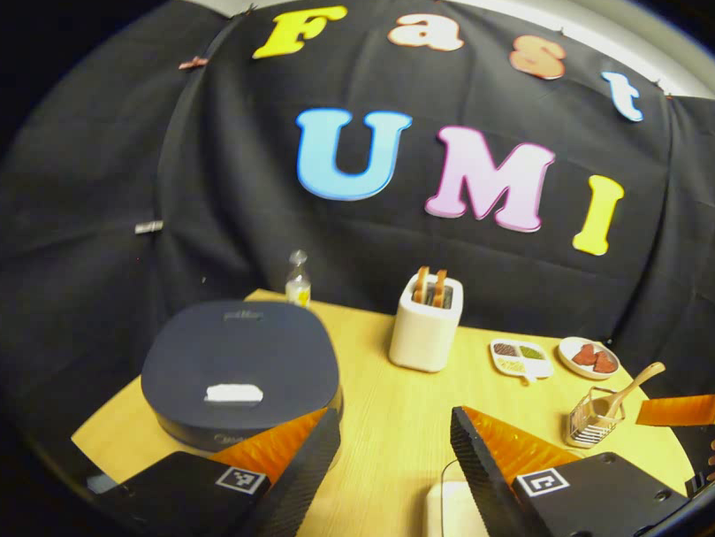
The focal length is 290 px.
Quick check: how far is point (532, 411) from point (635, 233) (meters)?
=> 0.804 m
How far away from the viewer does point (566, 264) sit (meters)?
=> 0.731 m
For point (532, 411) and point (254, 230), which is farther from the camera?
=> point (254, 230)
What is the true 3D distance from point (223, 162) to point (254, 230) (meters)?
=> 0.291 m
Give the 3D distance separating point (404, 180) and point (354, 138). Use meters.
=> 0.206 m
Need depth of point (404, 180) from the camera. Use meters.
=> 0.778 m
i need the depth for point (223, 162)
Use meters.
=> 0.814 m
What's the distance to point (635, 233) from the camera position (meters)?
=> 0.621 m
